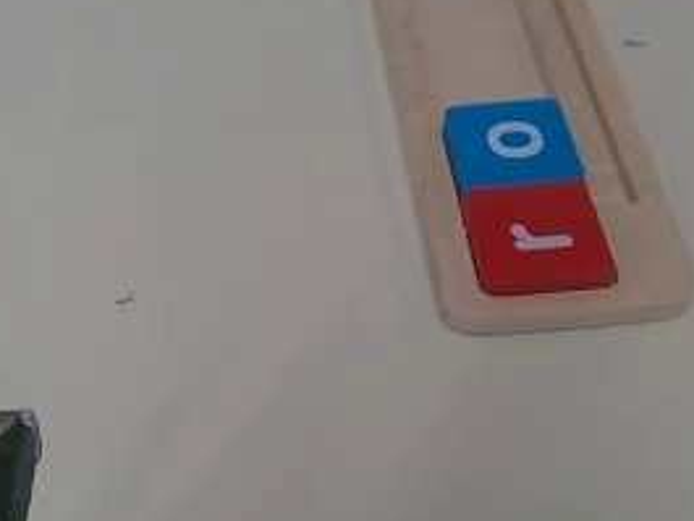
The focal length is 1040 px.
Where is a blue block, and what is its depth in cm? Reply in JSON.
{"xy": [504, 145], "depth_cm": 26.4}
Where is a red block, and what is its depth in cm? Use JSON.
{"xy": [532, 236], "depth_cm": 24.6}
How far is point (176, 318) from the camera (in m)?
0.248
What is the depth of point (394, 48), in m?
0.301
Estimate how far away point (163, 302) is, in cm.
25.0
